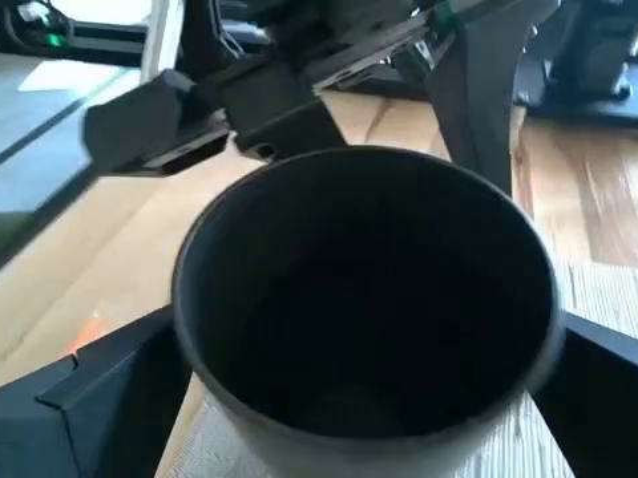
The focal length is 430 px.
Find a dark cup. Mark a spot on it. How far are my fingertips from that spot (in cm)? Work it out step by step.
Where the fingertips would meet: at (359, 315), depth ≈ 10.9 cm
Dark cup: at (368, 327), depth ≈ 14.1 cm
Ahead = object depth - fingertip depth = 14.1 - 10.9 = 3.2 cm
Right of the fingertips ≈ 0.6 cm
Down from the fingertips ≈ 0.9 cm
Total distance = sqrt(ahead^2 + right^2 + down^2) = sqrt(3.2^2 + 0.6^2 + 0.9^2) = 3.4 cm
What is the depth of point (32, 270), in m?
0.27
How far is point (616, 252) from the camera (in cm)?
26.7
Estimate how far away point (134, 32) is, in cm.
49.6
